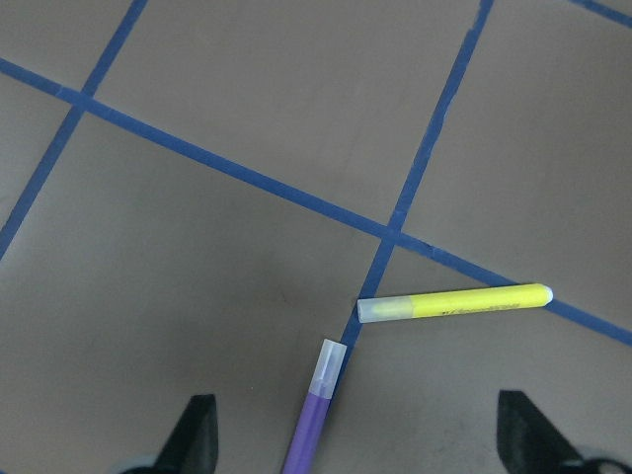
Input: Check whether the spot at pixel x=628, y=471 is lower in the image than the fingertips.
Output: yes
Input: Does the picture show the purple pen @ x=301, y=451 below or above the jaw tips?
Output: below
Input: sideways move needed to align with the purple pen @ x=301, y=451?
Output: left by 24 mm
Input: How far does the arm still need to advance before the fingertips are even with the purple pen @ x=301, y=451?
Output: 116 mm
